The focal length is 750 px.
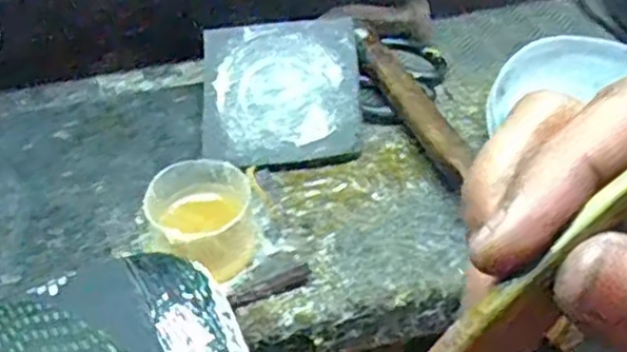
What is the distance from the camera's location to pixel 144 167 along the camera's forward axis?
1.792ft

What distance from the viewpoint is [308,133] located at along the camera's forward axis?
0.550 metres

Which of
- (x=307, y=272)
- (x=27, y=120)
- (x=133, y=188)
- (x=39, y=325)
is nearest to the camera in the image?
(x=39, y=325)

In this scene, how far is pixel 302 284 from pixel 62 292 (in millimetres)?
308

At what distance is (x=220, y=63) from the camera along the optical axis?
570mm

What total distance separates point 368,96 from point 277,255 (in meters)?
0.170

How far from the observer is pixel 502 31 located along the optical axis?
0.673m

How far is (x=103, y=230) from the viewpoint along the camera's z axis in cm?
50.8

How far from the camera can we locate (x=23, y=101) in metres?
0.608

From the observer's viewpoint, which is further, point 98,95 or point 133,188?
point 98,95

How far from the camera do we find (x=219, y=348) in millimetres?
176

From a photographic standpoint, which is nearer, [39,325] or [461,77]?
[39,325]

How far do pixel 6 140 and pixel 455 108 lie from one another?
0.354 m

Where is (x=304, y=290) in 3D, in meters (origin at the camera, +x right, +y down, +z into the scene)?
(-0.006, 0.074, 0.486)

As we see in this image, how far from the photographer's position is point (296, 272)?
481 millimetres

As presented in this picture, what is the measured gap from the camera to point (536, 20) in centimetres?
68.6

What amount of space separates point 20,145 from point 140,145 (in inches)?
3.87

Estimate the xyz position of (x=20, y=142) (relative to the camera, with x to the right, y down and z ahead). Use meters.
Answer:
(-0.230, -0.026, 0.578)

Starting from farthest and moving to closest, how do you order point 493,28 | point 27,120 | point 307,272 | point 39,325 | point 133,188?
point 493,28 > point 27,120 > point 133,188 > point 307,272 > point 39,325

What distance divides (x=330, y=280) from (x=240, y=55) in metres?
0.193

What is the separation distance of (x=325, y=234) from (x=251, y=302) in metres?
0.073

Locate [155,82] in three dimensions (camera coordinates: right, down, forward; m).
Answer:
(-0.135, -0.080, 0.634)
